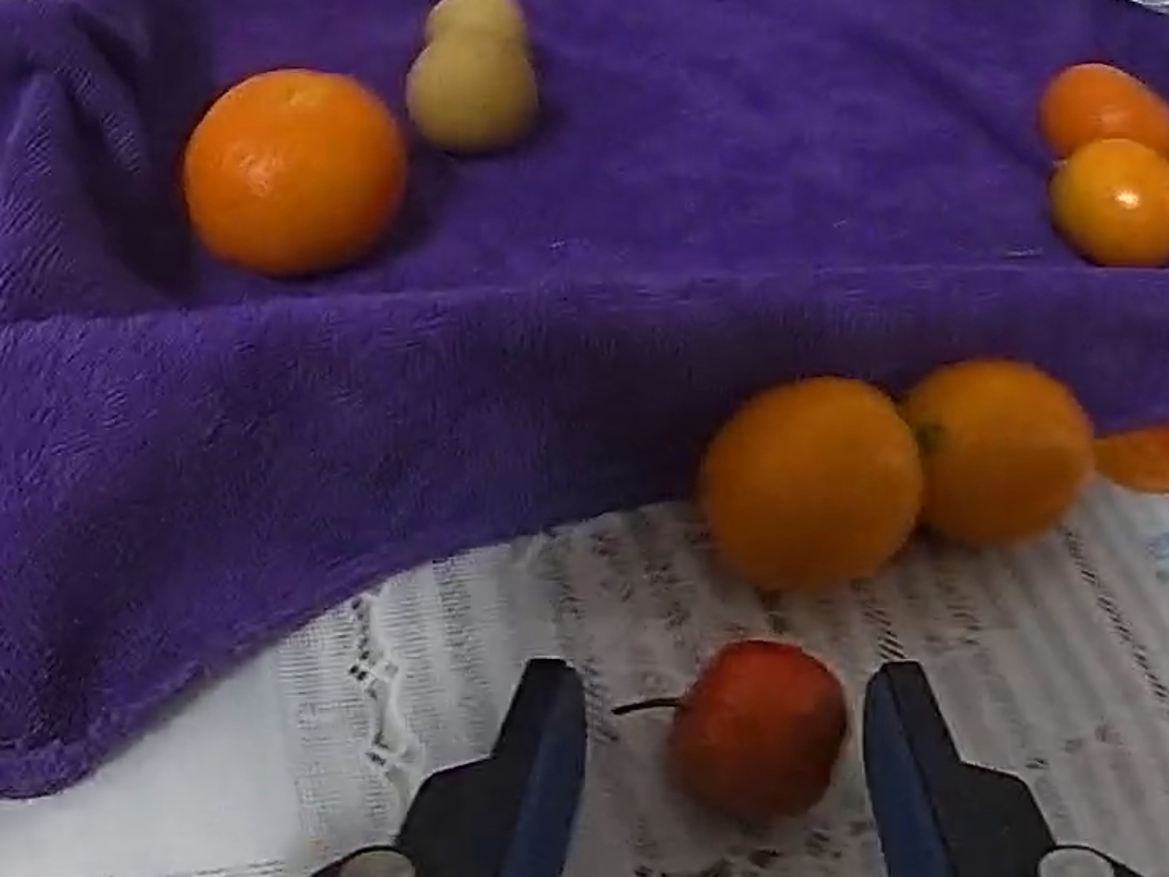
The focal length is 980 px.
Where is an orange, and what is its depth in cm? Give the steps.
Pixel: (813, 479)
Edge pixels: (704, 514), (918, 454)
Size in the image = sqrt((918 - 704)**2 + (514 - 454)**2) = 222 px
True size ~ 3.2 cm
Distance from the camera = focal length * true size / size in the image = 980 * 3.2 / 222 = 14.1 cm
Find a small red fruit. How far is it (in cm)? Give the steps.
Pixel: (759, 724)
Edge pixels: (682, 700), (835, 761)
Size in the image = sqrt((835 - 682)**2 + (761 - 700)**2) = 165 px
True size ~ 2.1 cm
Distance from the camera = focal length * true size / size in the image = 980 * 2.1 / 165 = 12.5 cm
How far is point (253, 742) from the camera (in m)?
0.11
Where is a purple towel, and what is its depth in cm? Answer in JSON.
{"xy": [786, 164], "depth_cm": 22.5}
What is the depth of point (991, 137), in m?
0.26
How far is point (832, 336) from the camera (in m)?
0.15
